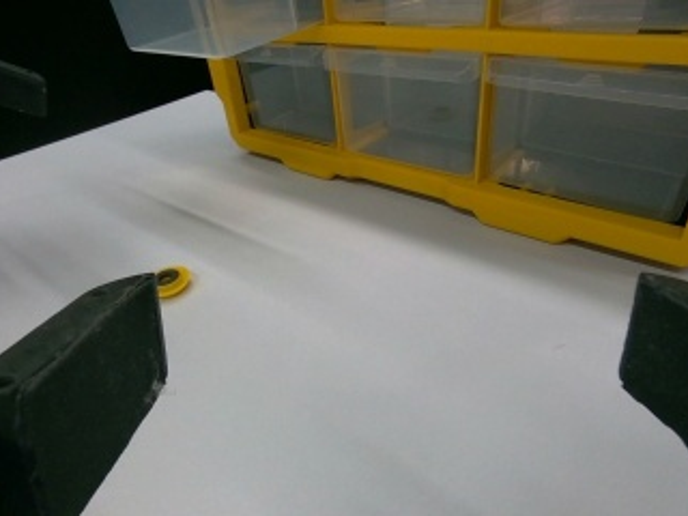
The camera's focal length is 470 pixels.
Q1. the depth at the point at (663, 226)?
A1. 0.249 m

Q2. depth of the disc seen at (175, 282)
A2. 0.286 m

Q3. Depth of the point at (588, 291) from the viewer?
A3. 0.245 m

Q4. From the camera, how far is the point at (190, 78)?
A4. 1.167 m

